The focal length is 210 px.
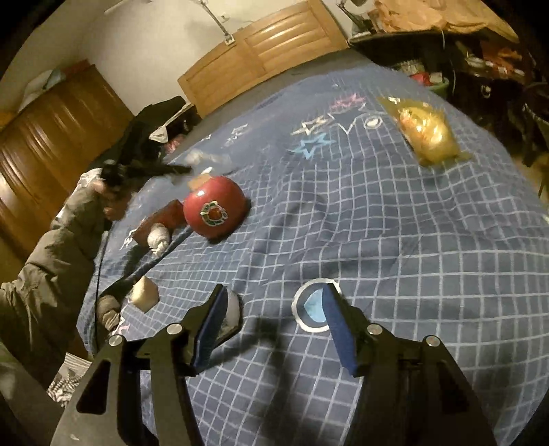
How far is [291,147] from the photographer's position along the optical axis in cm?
30.7

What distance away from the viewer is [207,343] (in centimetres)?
7.7

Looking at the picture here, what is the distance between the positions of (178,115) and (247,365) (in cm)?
196.7

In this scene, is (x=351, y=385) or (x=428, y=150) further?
(x=428, y=150)

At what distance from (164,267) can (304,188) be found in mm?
241

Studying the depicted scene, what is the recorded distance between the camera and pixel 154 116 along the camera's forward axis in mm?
1577

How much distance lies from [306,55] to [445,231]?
1746 mm

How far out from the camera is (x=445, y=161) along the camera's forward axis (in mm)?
127

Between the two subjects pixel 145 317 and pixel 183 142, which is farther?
pixel 183 142

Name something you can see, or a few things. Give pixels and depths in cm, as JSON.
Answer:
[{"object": "beige cube", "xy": [146, 295], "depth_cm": 23.9}, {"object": "blue checked bedspread", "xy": [395, 240], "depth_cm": 12.1}, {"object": "reddish-brown block", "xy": [165, 220], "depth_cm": 34.6}, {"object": "red apple", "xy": [214, 208], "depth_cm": 23.0}, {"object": "twisted white tissue wad", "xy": [160, 238], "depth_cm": 31.6}, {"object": "yellow crinkled wrapper", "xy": [429, 134], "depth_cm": 12.9}]

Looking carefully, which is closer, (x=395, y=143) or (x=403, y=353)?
(x=403, y=353)

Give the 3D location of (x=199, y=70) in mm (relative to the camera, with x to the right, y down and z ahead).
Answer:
(-686, -1504, 1414)

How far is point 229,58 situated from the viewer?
129.8 cm

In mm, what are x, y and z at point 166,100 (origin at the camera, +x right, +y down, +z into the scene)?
(-1131, -1403, 1685)

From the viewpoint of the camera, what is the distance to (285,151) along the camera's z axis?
12.03 inches

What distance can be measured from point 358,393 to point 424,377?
5.2 centimetres

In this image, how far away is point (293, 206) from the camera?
20.6 cm

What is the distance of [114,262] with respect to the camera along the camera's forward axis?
0.484 meters
